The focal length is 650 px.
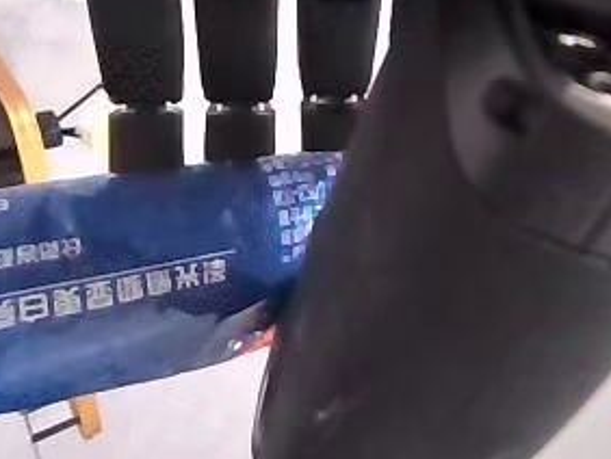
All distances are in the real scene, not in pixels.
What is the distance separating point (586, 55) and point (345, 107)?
0.077 metres

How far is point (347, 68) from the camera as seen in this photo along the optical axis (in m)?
0.123

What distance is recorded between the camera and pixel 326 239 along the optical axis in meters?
0.082

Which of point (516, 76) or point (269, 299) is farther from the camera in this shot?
point (269, 299)

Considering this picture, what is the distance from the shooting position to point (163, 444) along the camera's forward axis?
76.2cm

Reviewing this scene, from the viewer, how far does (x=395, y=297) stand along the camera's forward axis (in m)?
0.072

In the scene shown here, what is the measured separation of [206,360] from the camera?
4.23 inches

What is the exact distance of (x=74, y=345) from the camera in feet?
0.318

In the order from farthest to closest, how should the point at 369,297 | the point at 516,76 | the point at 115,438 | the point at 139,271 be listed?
the point at 115,438
the point at 139,271
the point at 369,297
the point at 516,76

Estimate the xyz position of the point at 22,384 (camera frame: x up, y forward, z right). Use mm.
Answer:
(-22, 95, -40)

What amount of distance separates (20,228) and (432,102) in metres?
0.067

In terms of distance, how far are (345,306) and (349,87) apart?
0.061 m

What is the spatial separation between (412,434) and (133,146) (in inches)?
2.85

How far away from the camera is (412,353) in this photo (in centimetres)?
7.5

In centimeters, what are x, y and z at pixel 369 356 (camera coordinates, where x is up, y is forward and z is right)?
(-1.5, 7.8, 0.8)

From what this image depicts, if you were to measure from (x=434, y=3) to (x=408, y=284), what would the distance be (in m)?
0.029

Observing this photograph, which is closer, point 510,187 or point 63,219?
point 510,187

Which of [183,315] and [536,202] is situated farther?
[183,315]

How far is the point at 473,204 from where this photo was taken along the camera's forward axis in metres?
0.061

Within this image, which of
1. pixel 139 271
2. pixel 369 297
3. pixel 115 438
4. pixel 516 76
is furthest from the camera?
pixel 115 438

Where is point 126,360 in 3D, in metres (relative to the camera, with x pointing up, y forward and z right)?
(-0.020, 0.101, -0.027)

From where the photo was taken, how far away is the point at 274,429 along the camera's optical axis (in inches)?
3.93
